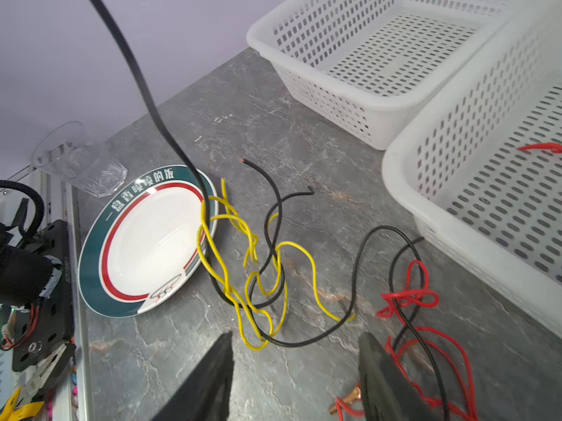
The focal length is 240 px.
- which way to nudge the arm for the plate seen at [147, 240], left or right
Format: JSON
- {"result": "left"}
